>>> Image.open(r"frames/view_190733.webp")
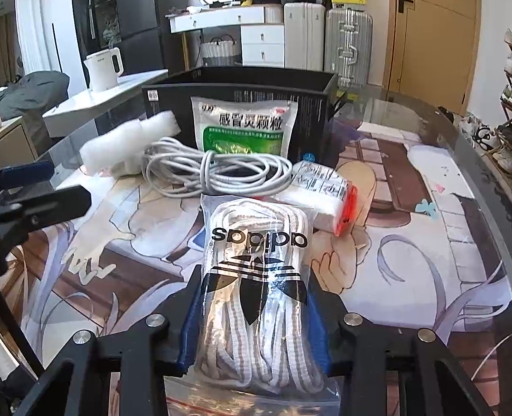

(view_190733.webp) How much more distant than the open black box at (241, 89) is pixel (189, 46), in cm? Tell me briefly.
About 182.7 cm further away.
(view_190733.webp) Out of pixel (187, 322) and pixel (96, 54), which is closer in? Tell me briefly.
That would be pixel (187, 322).
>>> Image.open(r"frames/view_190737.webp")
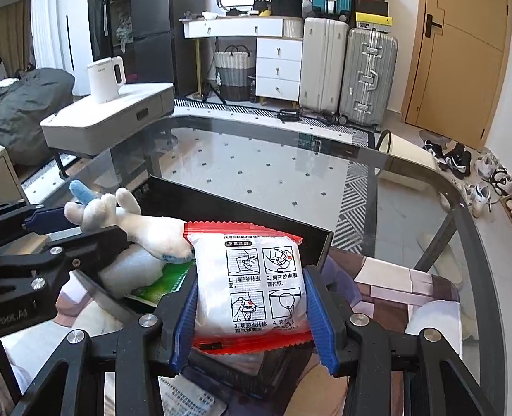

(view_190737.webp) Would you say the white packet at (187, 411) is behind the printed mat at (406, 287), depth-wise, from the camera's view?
No
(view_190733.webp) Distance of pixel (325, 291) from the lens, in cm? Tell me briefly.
The camera is 9.6 cm from pixel (325, 291).
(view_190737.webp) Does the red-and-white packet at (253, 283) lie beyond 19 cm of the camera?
No
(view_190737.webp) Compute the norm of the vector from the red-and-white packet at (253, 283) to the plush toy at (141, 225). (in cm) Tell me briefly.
About 8.7 cm.
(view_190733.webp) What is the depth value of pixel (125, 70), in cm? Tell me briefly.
205.5 cm or so.
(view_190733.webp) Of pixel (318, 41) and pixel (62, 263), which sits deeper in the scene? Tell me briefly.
Pixel (318, 41) is the more distant one.
